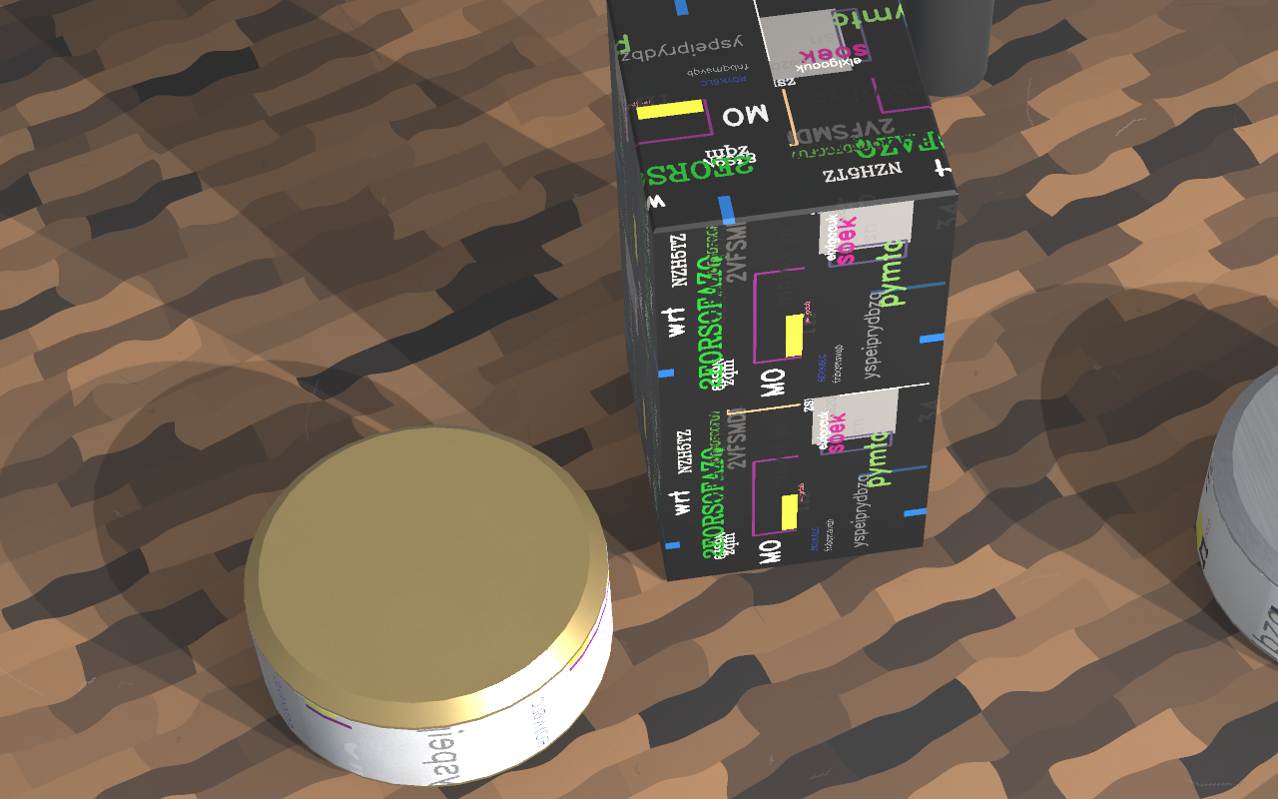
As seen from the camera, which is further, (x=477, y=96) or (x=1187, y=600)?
(x=477, y=96)

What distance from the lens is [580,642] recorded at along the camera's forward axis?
0.564m

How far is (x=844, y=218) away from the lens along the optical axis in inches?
20.26

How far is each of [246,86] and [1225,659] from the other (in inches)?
12.76

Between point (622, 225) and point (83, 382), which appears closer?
point (622, 225)

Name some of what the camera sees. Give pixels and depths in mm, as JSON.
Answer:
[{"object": "box", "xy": [780, 275], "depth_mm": 526}]

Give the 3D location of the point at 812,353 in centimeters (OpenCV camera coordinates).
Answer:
(3.8, -1.0, 54.8)

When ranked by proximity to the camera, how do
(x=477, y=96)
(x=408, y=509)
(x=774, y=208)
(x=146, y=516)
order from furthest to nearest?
(x=477, y=96), (x=146, y=516), (x=408, y=509), (x=774, y=208)

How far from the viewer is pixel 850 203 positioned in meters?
0.512

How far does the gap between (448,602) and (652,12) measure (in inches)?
5.56

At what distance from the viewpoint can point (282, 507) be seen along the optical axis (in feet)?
1.922

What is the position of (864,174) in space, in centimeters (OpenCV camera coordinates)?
(4.7, -4.7, 51.7)

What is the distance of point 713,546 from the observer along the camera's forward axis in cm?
60.2

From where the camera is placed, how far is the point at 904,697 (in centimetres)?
58.9

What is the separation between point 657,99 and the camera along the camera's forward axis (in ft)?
1.747

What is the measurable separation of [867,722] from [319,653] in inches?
5.11

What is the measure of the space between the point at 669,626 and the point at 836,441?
0.066 metres

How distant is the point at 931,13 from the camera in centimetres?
68.7
